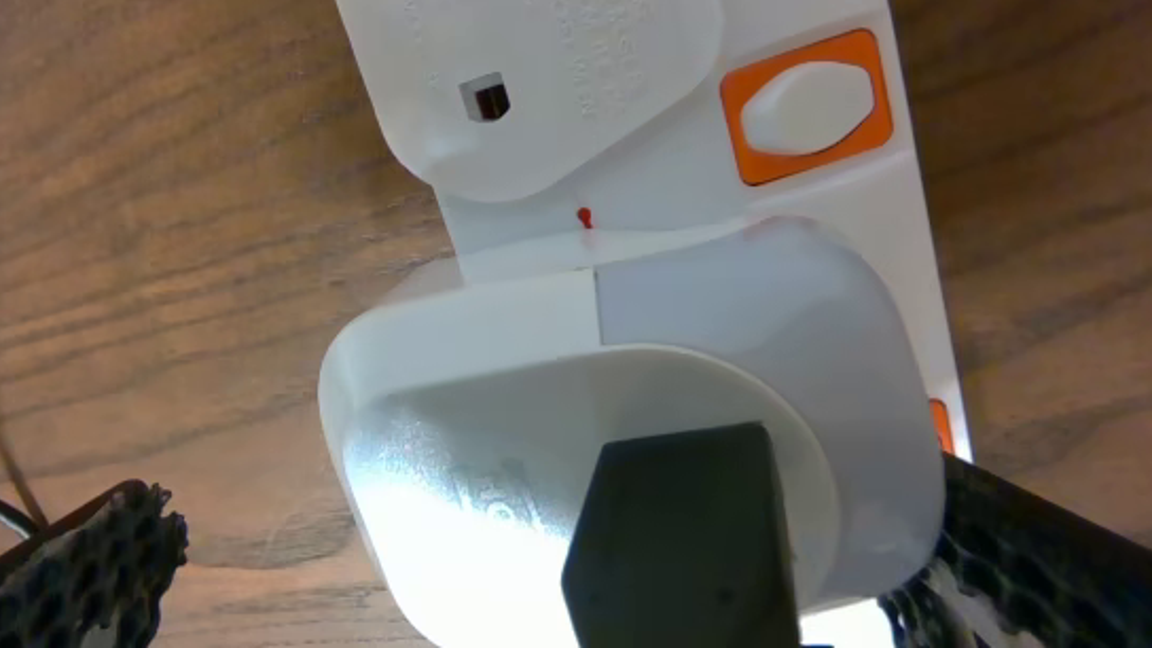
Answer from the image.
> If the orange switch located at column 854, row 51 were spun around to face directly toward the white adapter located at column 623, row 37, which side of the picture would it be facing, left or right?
Left
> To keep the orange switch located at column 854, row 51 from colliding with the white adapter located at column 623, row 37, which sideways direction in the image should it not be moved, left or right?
Left
